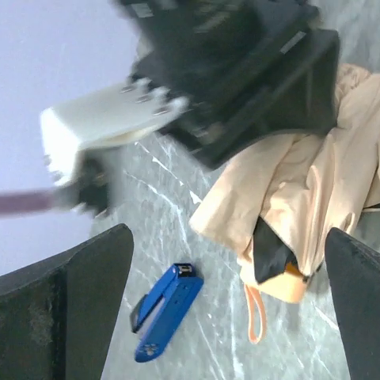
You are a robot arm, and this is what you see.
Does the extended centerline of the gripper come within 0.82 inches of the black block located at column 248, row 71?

Nope.

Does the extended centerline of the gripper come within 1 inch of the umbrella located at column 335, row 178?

Nope.

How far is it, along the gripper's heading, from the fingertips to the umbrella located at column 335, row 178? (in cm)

6.9 centimeters.

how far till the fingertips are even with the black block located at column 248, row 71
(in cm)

6.3 centimeters.

